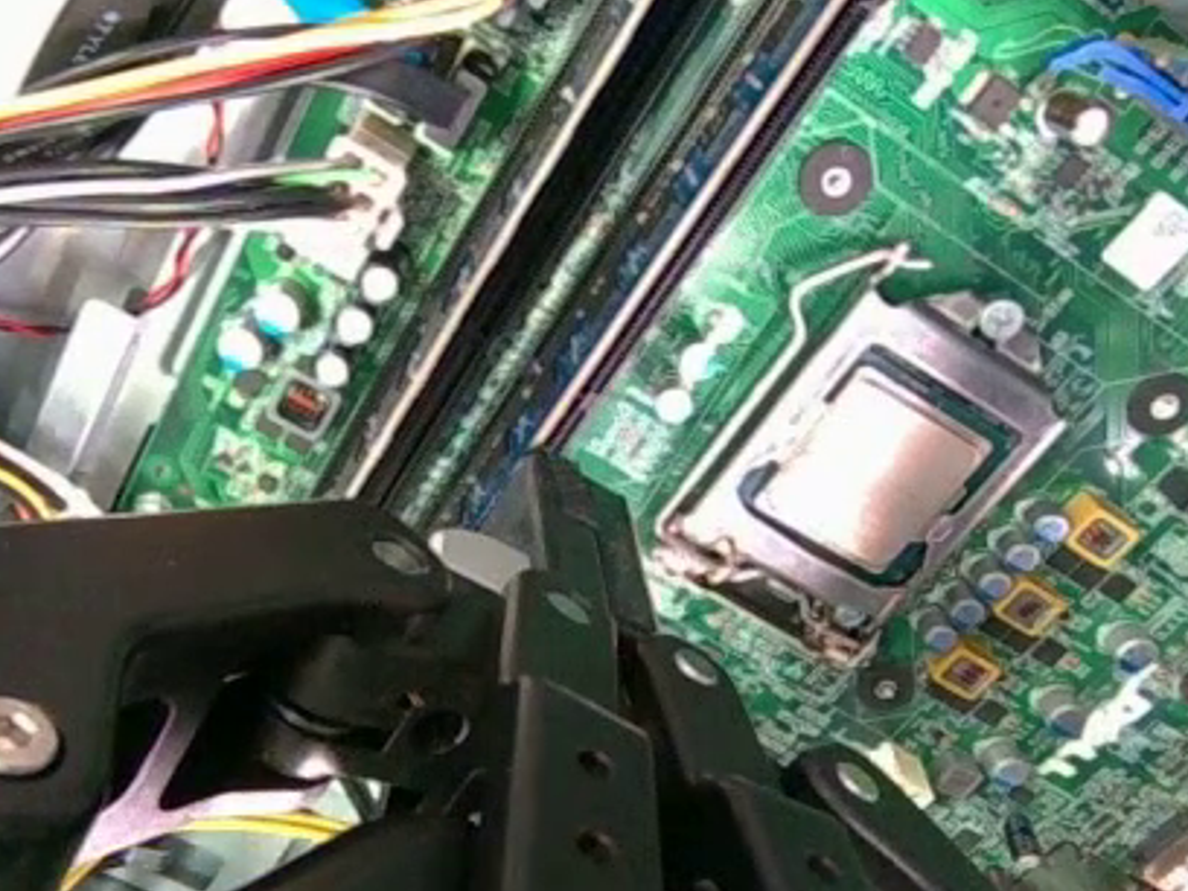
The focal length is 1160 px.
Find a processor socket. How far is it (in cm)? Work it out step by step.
Position in the image: (866, 458)
Opposite edges: (737, 600), (973, 339)
Size in the image = sqrt((973 - 737)**2 + (600 - 339)**2) = 352 px
True size ~ 6.5 cm
Depth = focal length * true size / size in the image = 1160 * 6.5 / 352 = 21.4 cm
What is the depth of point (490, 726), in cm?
10.1
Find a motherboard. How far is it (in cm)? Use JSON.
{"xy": [971, 307], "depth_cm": 19.6}
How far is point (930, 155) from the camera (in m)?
0.19
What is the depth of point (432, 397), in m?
0.20
